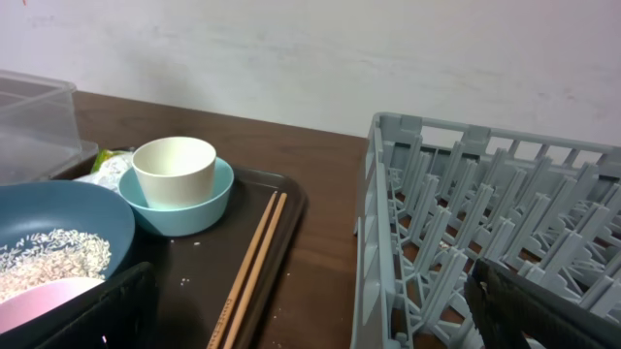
Q1. How far must the jaws travel forward to reach the level of the rice at (65, 253) in m? Just the number.
A1. 0.158

Q2. How much approach distance remains between the fingertips and the light-blue bowl at (179, 222) in m? Just the number.
A2. 0.184

Q3. Looking at this frame, should the TCP go left to align with the light-blue bowl at (179, 222)?
A3. Yes

Q4. How far must the end effector move forward until its tips are level with the black tray at (204, 262) in m? Just the number.
A4. 0.170

Q5. Is the white cup at (173, 161) beyond where the jaws end up after a 0.45 meters advance along their pointing direction?
A5. No

Q6. Measure the sideways offset of the rice at (65, 253) from the jaws. (in m)
A6. 0.225 to the left

Q7. lateral delta fingertips to the white cup at (173, 161)
(in m)
A7. 0.142 to the left

